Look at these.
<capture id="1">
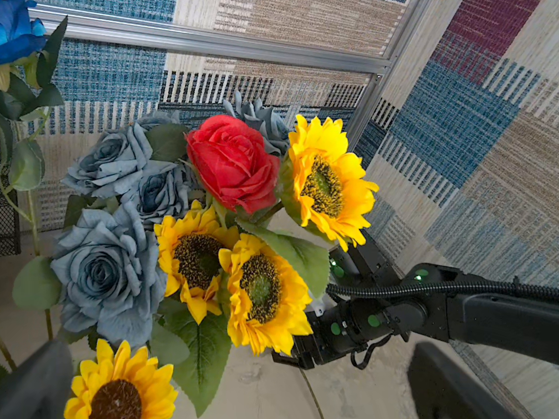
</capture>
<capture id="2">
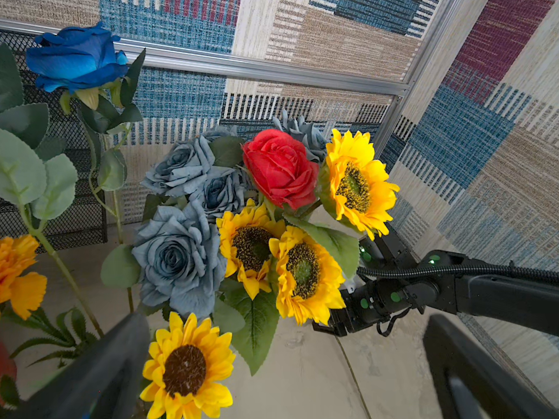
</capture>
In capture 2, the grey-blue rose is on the left.
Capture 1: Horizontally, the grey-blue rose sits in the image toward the left.
